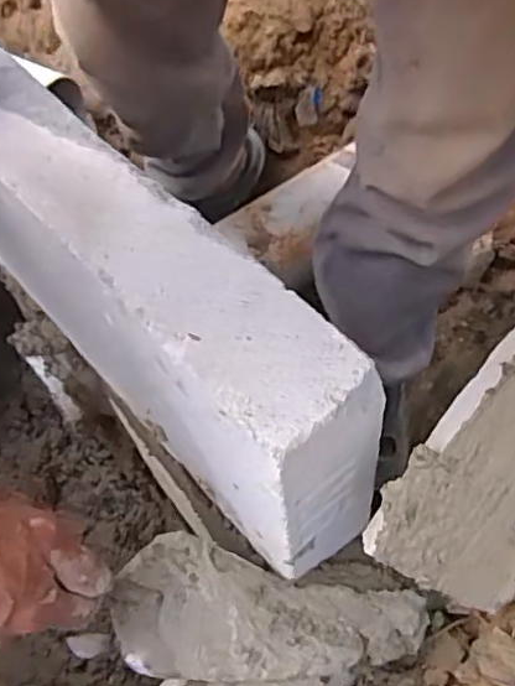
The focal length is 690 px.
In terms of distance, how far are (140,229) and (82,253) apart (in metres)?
0.04

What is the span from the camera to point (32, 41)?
106.8 cm

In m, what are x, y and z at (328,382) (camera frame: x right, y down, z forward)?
(0.035, 0.020, 0.339)

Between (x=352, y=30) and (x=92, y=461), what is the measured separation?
0.63 m

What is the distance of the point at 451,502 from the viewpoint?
1.095 feet

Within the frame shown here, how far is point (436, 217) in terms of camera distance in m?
0.54

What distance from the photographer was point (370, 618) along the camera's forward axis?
1.438 ft

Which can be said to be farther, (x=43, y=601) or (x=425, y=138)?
(x=425, y=138)

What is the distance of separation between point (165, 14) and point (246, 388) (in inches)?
13.39

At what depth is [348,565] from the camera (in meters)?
0.46

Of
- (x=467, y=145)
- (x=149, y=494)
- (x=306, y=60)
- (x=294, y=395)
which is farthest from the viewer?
(x=306, y=60)

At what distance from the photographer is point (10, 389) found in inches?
34.51

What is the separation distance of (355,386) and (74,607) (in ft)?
0.68

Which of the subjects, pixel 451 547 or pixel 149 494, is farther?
pixel 149 494

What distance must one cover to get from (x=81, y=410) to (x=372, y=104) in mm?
403

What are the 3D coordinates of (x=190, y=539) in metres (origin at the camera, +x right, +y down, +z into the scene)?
(-0.046, 0.134, 0.463)

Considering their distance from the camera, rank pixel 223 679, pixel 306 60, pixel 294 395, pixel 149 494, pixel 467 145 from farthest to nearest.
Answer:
pixel 306 60 → pixel 149 494 → pixel 467 145 → pixel 223 679 → pixel 294 395

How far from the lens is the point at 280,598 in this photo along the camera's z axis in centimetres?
44.6

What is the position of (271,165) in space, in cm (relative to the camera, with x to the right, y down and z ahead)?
(2.0, -23.2, 95.3)

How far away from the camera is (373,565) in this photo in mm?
460

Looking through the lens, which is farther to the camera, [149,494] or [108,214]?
[149,494]

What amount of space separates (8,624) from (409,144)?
0.39 m

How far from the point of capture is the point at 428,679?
457 mm
